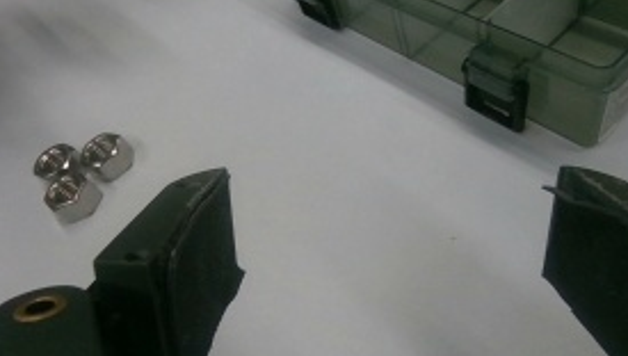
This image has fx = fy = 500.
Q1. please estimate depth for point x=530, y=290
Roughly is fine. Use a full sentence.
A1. Point x=530, y=290 appears at a camera distance of 16 cm.

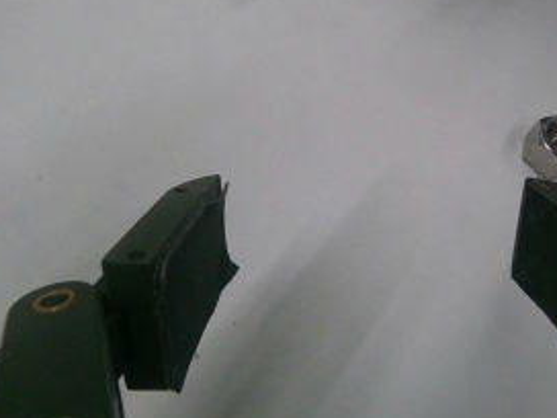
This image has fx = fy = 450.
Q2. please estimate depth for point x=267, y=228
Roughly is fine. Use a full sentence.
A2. Point x=267, y=228 appears at a camera distance of 15 cm.

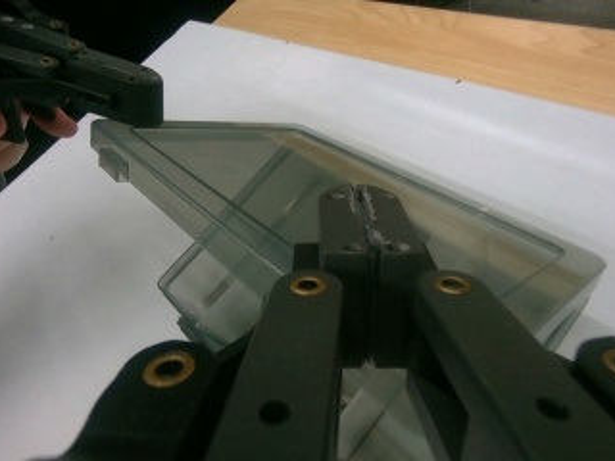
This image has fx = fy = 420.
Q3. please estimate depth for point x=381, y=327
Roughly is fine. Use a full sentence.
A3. Point x=381, y=327 appears at a camera distance of 9 cm.

